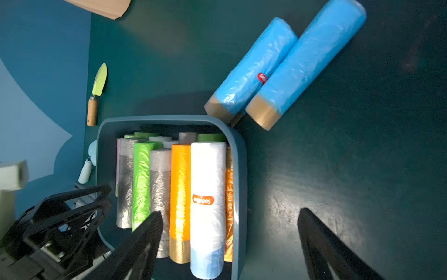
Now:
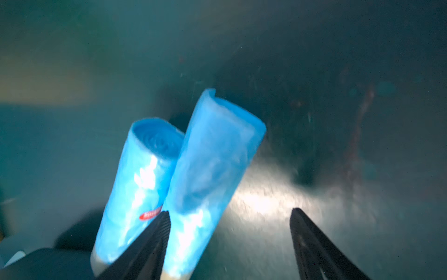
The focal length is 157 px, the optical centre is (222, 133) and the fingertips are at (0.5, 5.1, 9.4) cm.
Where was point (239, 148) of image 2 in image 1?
[349, 21]
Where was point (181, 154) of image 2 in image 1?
[307, 30]
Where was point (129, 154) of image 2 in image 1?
[272, 30]
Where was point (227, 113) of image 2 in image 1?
[347, 3]
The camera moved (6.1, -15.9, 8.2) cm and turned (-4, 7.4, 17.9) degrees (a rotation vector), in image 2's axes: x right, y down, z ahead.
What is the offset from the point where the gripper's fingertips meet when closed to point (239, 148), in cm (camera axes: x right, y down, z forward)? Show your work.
Same point in image 1: (349, 21)
Lens distortion: small, but non-square pixels can throw off triangulation
Depth ≈ 8.3 cm
Right of the camera = (x - centre x) * depth / focal length = (239 - 222) * 8.3 / 157 = 0.9 cm
Down from the camera = (y - centre y) * depth / focal length = (148 - 133) * 8.3 / 157 = 0.8 cm
Offset = (right, down, depth) - fingertips = (0.9, 0.8, 8.3) - (0.5, 5.1, 9.4) = (0.4, -4.3, -1.1) cm
Between the fingers? no
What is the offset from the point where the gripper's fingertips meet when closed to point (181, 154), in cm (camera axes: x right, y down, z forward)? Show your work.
Same point in image 1: (307, 30)
Lens distortion: small, but non-square pixels can throw off triangulation
Depth ≈ 10.1 cm
Right of the camera = (x - centre x) * depth / focal length = (181 - 222) * 10.1 / 157 = -2.6 cm
Down from the camera = (y - centre y) * depth / focal length = (154 - 133) * 10.1 / 157 = 1.4 cm
Offset = (right, down, depth) - fingertips = (-2.6, 1.4, 10.1) - (0.5, 5.1, 9.4) = (-3.1, -3.7, 0.7) cm
Between the fingers? no
